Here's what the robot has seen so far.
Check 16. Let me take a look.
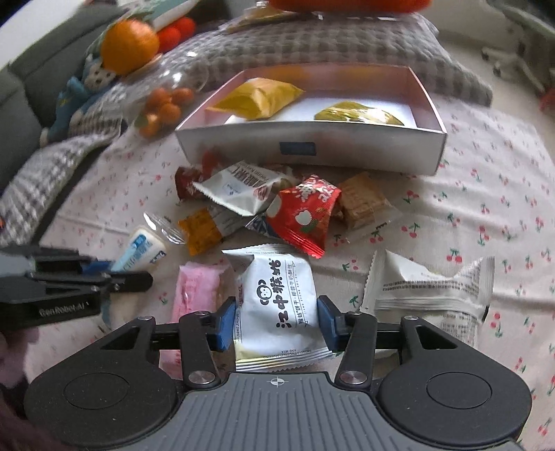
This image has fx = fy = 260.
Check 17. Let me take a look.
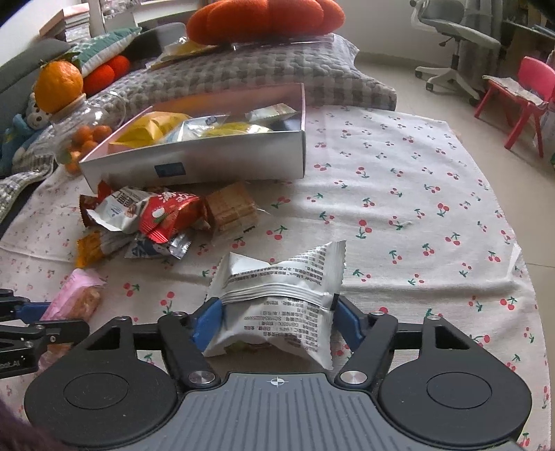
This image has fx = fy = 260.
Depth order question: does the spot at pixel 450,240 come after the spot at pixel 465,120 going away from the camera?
No
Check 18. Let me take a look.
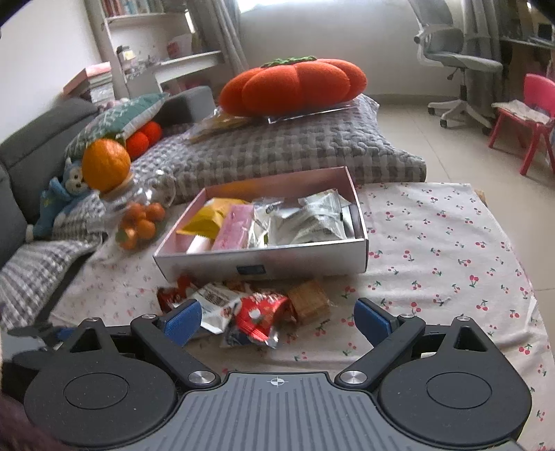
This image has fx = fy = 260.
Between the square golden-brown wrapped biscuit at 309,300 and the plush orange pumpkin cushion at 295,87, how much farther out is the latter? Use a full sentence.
Behind the square golden-brown wrapped biscuit at 309,300, at a greater camera distance, sits the plush orange pumpkin cushion at 295,87, by 208 millimetres.
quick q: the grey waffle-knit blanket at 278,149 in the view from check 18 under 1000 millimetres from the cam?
Yes
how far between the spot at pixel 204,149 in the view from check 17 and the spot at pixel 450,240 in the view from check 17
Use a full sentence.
The real-world distance between the spot at pixel 204,149 in the view from check 17 and the spot at pixel 450,240 in the view from check 17 is approximately 224 millimetres.
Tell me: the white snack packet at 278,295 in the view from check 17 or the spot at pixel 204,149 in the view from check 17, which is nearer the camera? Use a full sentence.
The nearer to the camera, of the white snack packet at 278,295 in the view from check 17 and the spot at pixel 204,149 in the view from check 17, is the white snack packet at 278,295 in the view from check 17.
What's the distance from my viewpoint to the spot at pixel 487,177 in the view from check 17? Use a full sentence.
The distance between the camera and the spot at pixel 487,177 in the view from check 17 comes out to 689 millimetres.
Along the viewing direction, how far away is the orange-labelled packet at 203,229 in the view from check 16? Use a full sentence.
Seen from the camera, the orange-labelled packet at 203,229 in the view from check 16 lies at a depth of 222 millimetres.
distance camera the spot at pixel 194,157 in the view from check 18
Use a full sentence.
The depth of the spot at pixel 194,157 in the view from check 18 is 520 millimetres.
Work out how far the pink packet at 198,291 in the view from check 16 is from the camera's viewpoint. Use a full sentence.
The distance between the lens and the pink packet at 198,291 in the view from check 16 is 172 millimetres.
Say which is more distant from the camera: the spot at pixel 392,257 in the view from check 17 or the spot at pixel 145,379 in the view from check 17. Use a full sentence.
Measured from the camera, the farther of the spot at pixel 392,257 in the view from check 17 and the spot at pixel 145,379 in the view from check 17 is the spot at pixel 392,257 in the view from check 17.
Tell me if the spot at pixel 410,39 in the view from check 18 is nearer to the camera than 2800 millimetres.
Yes
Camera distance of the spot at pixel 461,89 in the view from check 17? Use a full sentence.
From where the picture was taken, the spot at pixel 461,89 in the view from check 17 is about 1201 millimetres away.
